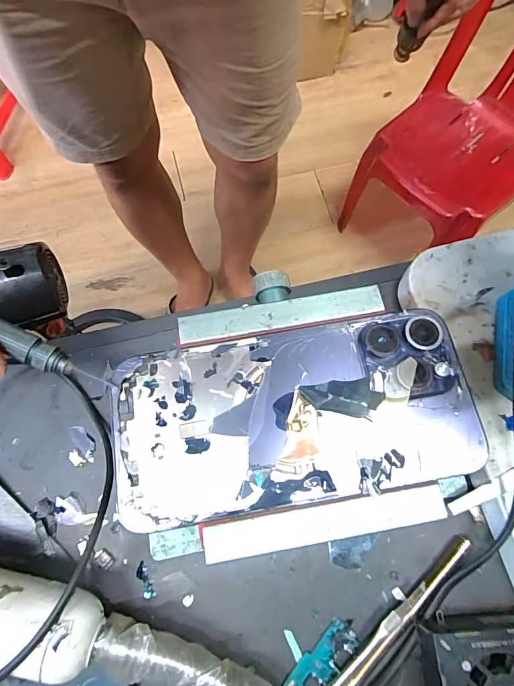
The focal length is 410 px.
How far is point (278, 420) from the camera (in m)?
0.180
